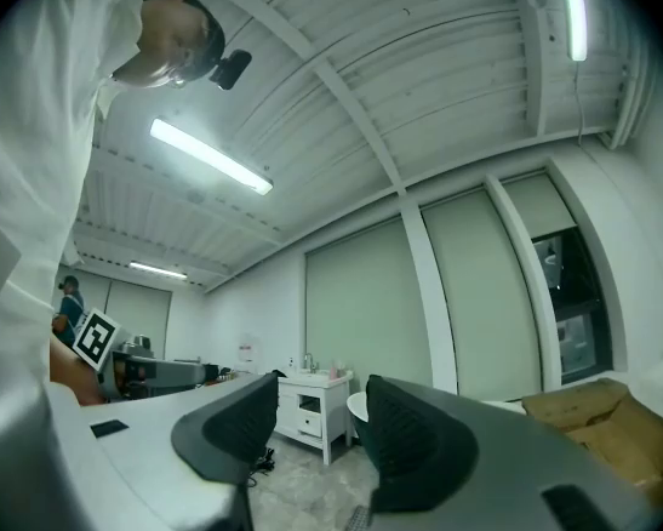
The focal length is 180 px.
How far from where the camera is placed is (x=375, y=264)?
231.3cm

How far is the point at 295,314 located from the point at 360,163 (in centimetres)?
215.0

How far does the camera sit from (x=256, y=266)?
364.7 cm

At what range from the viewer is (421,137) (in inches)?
66.74

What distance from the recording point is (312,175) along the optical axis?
2.106 m

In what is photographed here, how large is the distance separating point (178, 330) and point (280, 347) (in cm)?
366.6

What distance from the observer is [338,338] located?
2200 mm

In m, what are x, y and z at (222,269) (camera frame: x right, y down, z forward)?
(-2.521, 0.062, 3.852)

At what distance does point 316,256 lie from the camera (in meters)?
2.946

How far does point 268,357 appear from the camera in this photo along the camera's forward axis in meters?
2.555

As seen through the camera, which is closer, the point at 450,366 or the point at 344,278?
the point at 450,366

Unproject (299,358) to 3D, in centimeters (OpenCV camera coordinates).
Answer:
(-41.6, 123.9, 224.6)

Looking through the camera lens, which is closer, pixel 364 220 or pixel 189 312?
pixel 364 220

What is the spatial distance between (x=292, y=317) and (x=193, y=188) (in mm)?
2276

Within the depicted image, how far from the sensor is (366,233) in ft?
8.405

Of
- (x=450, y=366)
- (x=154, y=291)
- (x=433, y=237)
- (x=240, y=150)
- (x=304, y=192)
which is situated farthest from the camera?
(x=154, y=291)

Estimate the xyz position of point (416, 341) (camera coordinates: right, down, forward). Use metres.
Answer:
(0.882, 0.762, 1.708)

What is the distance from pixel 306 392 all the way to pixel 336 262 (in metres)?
1.745

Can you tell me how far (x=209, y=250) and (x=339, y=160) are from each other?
3033 millimetres

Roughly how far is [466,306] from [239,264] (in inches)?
159.01

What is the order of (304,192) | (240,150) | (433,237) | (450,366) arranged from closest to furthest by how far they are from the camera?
1. (450,366)
2. (240,150)
3. (433,237)
4. (304,192)

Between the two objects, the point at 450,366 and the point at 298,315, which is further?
the point at 298,315

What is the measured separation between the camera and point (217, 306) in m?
4.184
